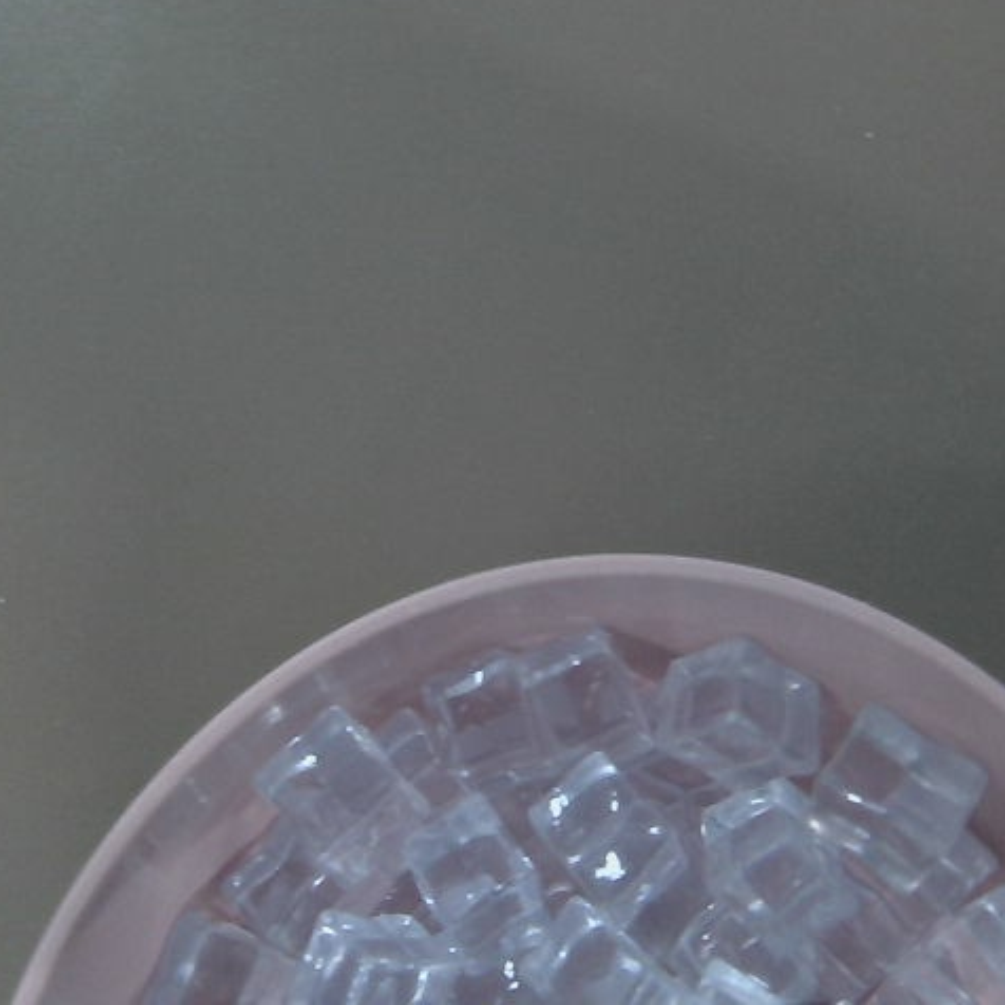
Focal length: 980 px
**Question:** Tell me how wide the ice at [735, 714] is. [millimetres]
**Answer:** 31mm.

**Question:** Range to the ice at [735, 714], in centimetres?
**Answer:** 19.4cm.

